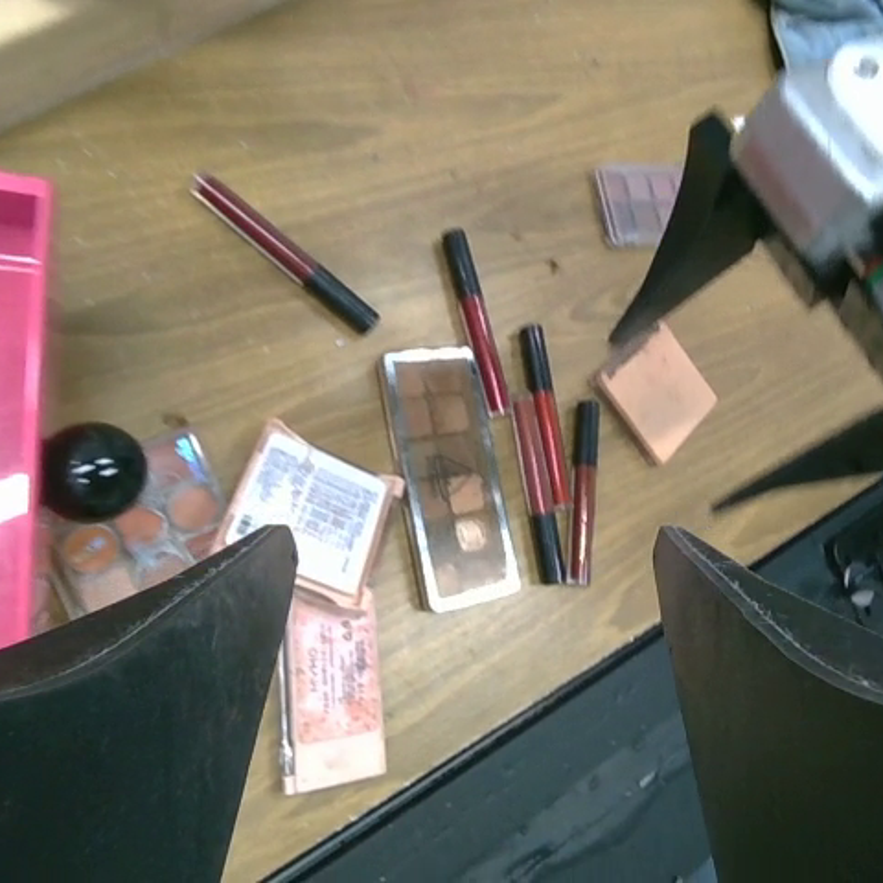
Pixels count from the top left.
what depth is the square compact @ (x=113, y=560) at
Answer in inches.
11.4 in.

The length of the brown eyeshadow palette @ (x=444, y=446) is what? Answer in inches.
5.1 in.

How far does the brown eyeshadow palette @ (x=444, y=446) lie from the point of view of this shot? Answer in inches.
14.3 in.

